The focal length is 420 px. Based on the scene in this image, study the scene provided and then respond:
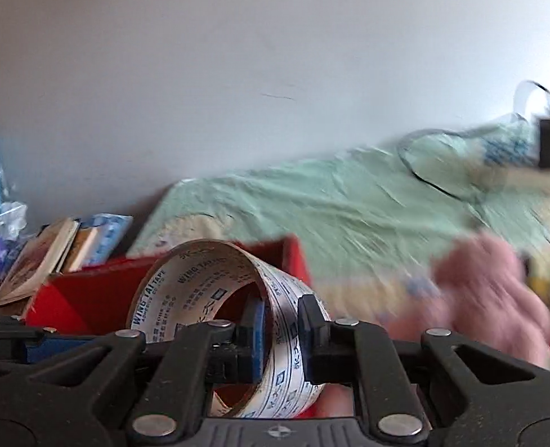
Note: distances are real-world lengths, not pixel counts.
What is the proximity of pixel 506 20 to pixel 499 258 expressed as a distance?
0.418 meters

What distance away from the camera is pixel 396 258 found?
1.491ft

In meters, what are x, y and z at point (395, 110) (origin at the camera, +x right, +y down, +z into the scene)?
(0.185, -0.173, 0.609)

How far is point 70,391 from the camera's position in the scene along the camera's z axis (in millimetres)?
63

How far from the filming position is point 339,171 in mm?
638

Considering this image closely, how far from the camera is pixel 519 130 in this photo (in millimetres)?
562

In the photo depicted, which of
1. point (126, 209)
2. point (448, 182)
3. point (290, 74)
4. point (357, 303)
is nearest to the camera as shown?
point (357, 303)

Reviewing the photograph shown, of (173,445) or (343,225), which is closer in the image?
(173,445)

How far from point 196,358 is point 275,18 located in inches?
23.15

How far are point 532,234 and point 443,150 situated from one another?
0.226 m

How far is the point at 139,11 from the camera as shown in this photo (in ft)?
1.975

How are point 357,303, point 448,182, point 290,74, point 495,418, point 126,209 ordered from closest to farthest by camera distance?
point 495,418 → point 357,303 → point 448,182 → point 290,74 → point 126,209

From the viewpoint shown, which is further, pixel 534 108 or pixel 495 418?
pixel 534 108

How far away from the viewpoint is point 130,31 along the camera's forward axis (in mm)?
628

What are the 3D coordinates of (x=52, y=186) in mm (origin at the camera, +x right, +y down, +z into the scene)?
(-531, -83, 894)

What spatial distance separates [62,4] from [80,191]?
0.421 metres

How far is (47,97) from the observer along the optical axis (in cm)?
74.8

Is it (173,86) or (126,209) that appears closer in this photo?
(173,86)

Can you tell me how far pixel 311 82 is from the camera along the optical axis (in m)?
0.616

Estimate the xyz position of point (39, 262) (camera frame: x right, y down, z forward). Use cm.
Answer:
(-38.9, 6.8, 61.4)

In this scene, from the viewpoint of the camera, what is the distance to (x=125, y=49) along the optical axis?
651mm

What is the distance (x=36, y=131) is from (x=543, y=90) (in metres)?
0.982

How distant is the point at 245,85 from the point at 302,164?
161 millimetres
